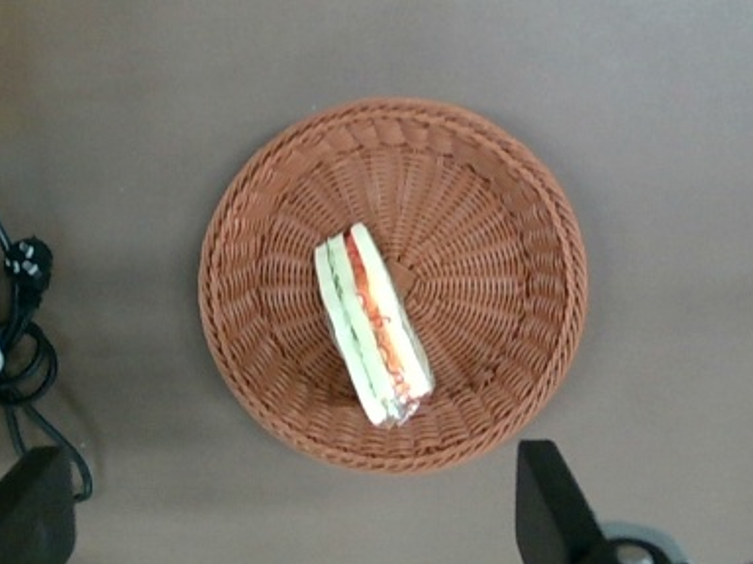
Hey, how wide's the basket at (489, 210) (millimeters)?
I'd say 295 millimeters.
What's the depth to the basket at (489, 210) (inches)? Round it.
Close to 24 inches.
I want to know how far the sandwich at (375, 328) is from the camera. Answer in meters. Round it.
Maybe 0.54 meters.
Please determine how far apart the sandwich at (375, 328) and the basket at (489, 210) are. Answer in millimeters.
~141 millimeters
